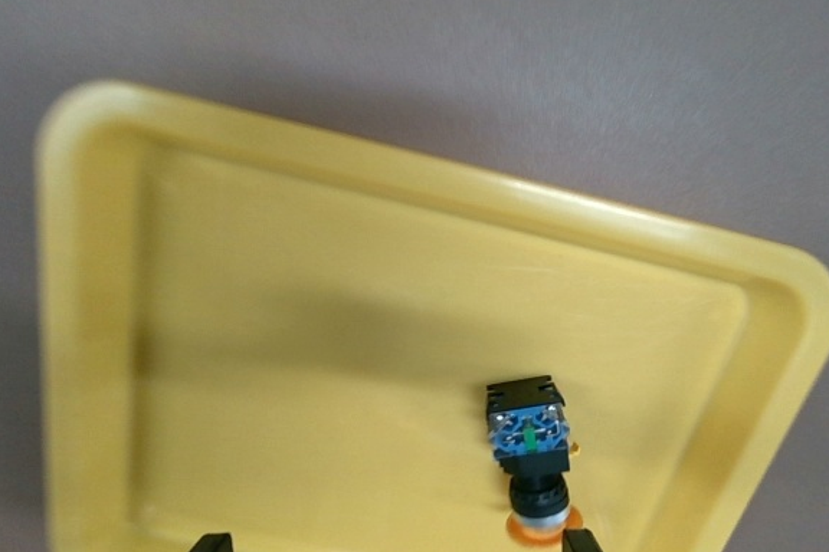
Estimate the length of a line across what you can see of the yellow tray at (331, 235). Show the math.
True span ~ 33.0 cm
Edge pixels: (42, 323), (751, 494)
Span in pixels = sqrt((751 - 42)**2 + (494 - 323)**2) = 729 px
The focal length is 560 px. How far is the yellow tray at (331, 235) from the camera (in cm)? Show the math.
Distance = focal length * true span / span in pixels = 560 * 33.0 / 729 = 25.3 cm
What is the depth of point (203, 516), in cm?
31.1
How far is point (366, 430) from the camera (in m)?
0.287
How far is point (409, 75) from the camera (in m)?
0.227
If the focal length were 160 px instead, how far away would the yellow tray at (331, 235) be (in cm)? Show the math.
Distance = focal length * true span / span in pixels = 160 * 33.0 / 729 = 7.2 cm
